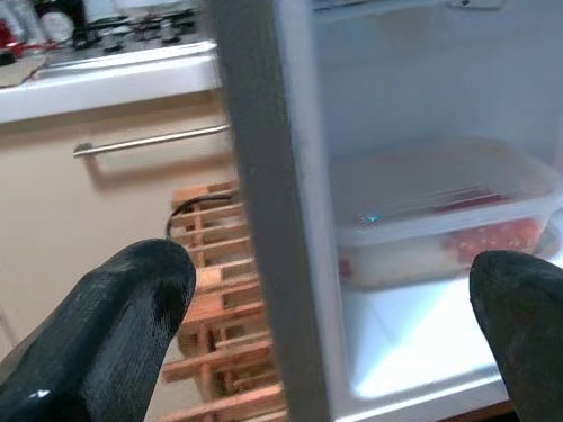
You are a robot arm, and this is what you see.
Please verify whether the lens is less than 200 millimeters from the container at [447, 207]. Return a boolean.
false
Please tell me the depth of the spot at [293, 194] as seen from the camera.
180 millimeters
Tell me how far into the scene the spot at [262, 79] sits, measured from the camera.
158 millimeters
